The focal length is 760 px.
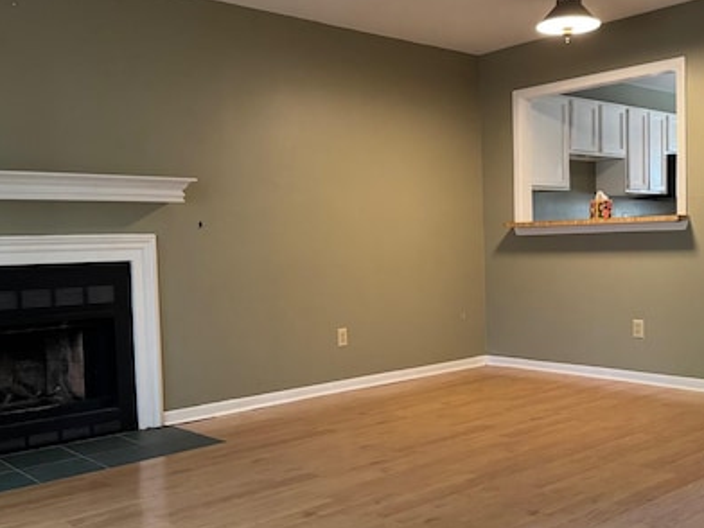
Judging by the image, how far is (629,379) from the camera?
16.9ft

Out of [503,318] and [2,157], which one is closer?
[2,157]

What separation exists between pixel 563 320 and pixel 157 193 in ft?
10.1

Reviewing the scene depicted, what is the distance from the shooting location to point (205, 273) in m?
4.54

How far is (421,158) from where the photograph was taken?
18.6ft

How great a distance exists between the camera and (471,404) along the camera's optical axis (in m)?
4.61

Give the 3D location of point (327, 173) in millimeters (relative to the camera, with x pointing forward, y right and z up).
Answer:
(5130, -159, 606)

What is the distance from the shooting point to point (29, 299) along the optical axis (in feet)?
12.9

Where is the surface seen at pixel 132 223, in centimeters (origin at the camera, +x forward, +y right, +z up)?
(427, -121, 22)

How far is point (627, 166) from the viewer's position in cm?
654

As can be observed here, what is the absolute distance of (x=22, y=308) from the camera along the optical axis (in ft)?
12.8

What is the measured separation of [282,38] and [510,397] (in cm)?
270

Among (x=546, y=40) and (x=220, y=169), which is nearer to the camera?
(x=220, y=169)

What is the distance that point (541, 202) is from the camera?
6304mm

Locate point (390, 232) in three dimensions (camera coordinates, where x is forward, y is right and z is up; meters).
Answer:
(5.47, 0.28, 0.22)

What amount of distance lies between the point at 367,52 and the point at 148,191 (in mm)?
2014

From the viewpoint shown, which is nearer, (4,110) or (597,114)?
(4,110)

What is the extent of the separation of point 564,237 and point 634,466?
8.38ft

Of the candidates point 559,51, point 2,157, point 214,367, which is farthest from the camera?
point 559,51

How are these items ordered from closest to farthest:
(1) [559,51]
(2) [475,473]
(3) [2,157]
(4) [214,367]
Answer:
(2) [475,473], (3) [2,157], (4) [214,367], (1) [559,51]

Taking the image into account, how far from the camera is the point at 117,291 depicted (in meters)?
4.21

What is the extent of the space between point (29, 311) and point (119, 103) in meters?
1.22

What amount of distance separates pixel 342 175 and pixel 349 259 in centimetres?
58
